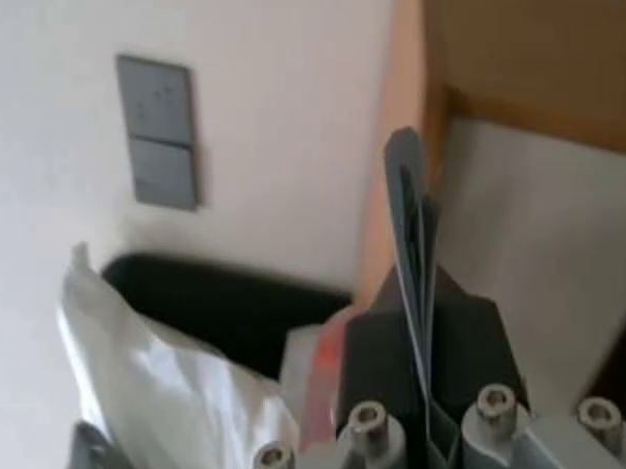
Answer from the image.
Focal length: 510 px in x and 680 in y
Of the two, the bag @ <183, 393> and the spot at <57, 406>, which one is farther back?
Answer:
the spot at <57, 406>
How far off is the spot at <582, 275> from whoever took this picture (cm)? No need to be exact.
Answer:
29 cm
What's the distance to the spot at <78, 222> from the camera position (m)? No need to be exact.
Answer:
0.81 m
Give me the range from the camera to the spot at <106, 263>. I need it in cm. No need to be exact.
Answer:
84 cm
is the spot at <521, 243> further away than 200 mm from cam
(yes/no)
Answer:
yes
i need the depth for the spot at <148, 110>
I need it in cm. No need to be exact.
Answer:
68 cm
